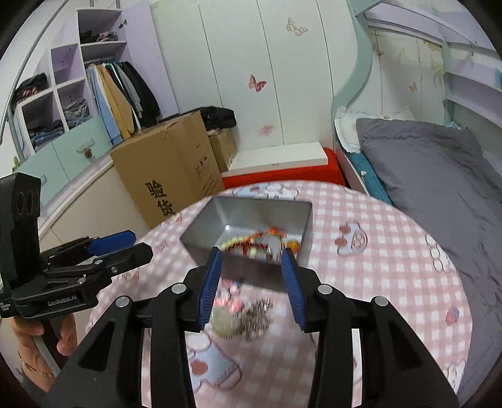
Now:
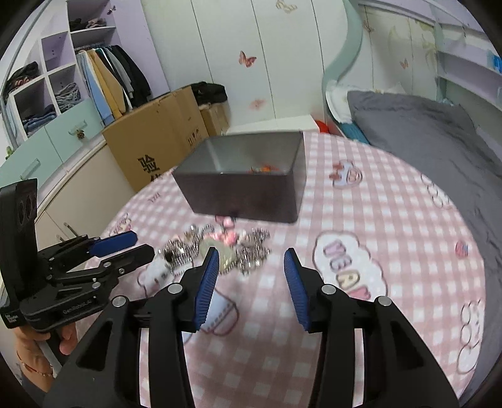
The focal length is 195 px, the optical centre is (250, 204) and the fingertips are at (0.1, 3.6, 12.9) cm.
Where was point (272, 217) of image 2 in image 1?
[276, 287]
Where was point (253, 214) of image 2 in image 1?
[258, 282]
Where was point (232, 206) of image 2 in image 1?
[238, 273]
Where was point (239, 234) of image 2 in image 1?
[244, 303]
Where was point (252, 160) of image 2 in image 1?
[260, 220]
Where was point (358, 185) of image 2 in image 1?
[362, 252]
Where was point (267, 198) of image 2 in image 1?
[272, 267]
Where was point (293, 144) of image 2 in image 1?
[303, 215]
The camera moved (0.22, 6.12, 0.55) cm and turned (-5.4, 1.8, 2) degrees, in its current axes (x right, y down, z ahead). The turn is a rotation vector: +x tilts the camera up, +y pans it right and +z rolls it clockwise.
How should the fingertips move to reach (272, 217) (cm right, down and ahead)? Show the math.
Same point in image 1: (276, 287)
Lens distortion: too large to triangulate
Depth by eye ≈ 20.6 cm
Right of the camera = (x - centre x) * depth / focal length = (272 - 250) * 20.6 / 195 = 2.3 cm
Down from the camera = (y - centre y) * depth / focal length = (217 - 204) * 20.6 / 195 = 1.4 cm
Offset = (right, down, depth) - fingertips = (2.3, 1.4, 20.6) - (0.1, 3.6, 12.9) = (2.2, -2.2, 7.7) cm
Between the fingers? no
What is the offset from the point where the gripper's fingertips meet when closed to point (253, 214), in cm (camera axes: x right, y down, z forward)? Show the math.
Same point in image 1: (258, 282)
Lens distortion: too large to triangulate
Depth by eye ≈ 21.3 cm
Right of the camera = (x - centre x) * depth / focal length = (253 - 250) * 21.3 / 195 = 0.3 cm
Down from the camera = (y - centre y) * depth / focal length = (214 - 204) * 21.3 / 195 = 1.1 cm
Offset = (right, down, depth) - fingertips = (0.3, 1.1, 21.3) - (0.1, 3.6, 12.9) = (0.2, -2.5, 8.4) cm
Between the fingers? no
